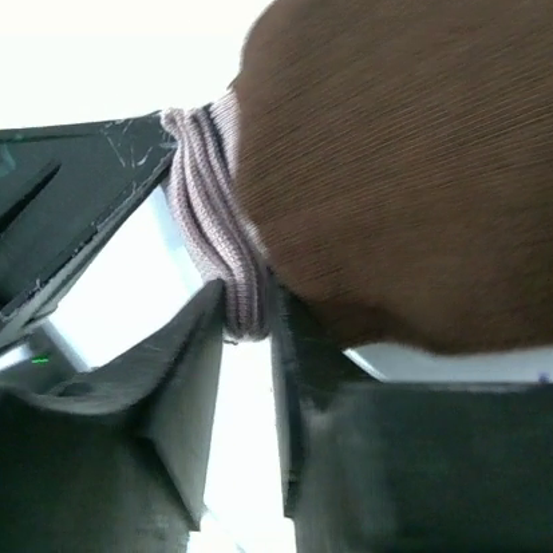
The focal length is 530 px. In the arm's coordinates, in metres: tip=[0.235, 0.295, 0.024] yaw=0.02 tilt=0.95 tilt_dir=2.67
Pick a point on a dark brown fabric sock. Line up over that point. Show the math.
Dark brown fabric sock: at (461, 91)
Where the gripper would land: (246, 294)
Error right in the picture ≈ 0.052 m
Error up in the picture ≈ 0.066 m
Picture right, in the arm's axes = (cos(yaw), sin(yaw)) = (cos(0.02), sin(0.02)) = (1.000, 0.020)
Picture up, in the arm's axes = (-sin(yaw), cos(yaw)) = (-0.020, 1.000)
Move = error right * picture right + error up * picture up = 0.052 * (1.000, 0.020) + 0.066 * (-0.020, 1.000) = (0.051, 0.067) m
Goal = tip + move = (0.235, 0.295) + (0.051, 0.067) = (0.286, 0.362) m
Length of the move = sqrt(0.051^2 + 0.067^2) = 0.084 m
Lined up before moving (within 0.02 m)? 0.084 >= 0.02, so no
